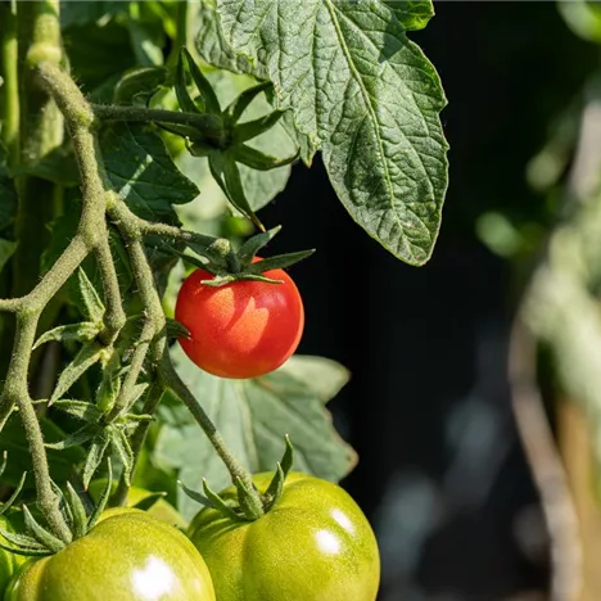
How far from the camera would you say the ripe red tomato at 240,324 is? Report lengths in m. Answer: 0.465 m.
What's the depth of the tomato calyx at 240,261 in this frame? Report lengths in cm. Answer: 46.8 cm.
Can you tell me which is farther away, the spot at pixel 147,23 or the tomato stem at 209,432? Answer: The spot at pixel 147,23.
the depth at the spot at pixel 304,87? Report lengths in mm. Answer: 455 mm.
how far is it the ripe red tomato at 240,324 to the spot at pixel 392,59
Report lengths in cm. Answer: 8.5 cm.
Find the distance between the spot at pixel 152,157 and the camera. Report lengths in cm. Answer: 50.1 cm.
